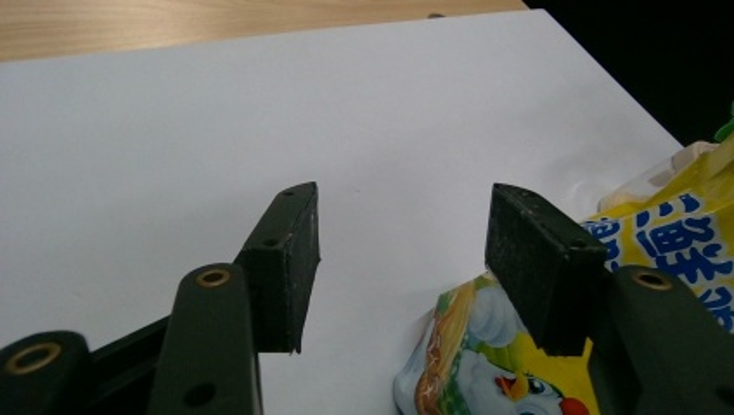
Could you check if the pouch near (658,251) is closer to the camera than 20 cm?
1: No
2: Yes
2
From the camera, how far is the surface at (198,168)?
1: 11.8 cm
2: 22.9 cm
2
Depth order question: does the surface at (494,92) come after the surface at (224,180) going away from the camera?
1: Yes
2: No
1
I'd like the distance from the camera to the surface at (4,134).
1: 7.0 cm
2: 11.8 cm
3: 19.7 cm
3
